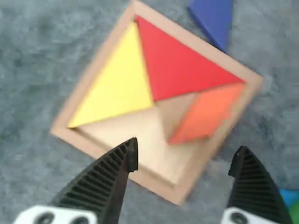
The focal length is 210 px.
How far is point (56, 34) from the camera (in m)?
0.17
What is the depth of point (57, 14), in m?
0.17
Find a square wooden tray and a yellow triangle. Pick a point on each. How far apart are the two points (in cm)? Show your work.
Square wooden tray: at (96, 71), depth ≈ 16.7 cm
Yellow triangle: at (114, 84), depth ≈ 16.5 cm
Gap in the image plane ≈ 1.8 cm
Depth gap = 16.7 - 16.5 = 0.2 cm
Straight-line distance = √(gap in the image plane² + depth gap²) = √(1.8² + 0.2²) = 1.8 cm
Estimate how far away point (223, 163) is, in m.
0.17
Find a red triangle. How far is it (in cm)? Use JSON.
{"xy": [180, 61], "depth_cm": 16.1}
